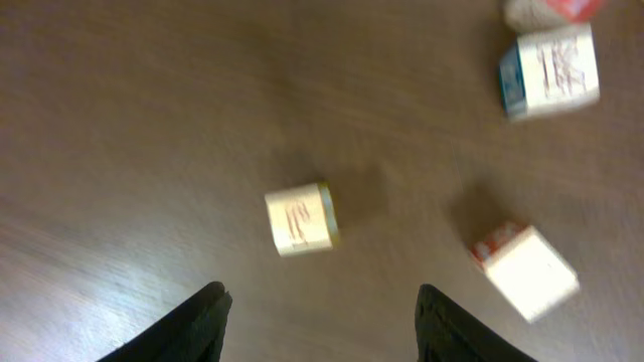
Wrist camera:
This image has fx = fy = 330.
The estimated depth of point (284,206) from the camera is 177 mm.
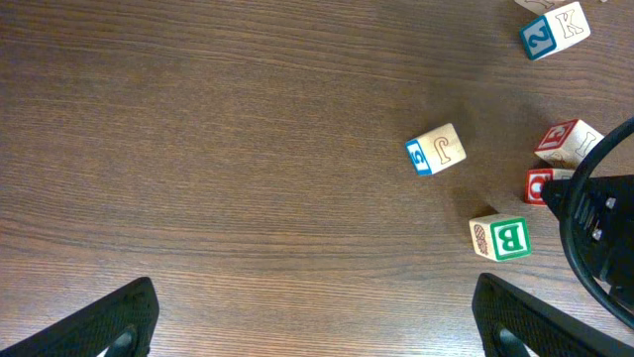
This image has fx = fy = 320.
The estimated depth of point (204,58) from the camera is 269 mm.
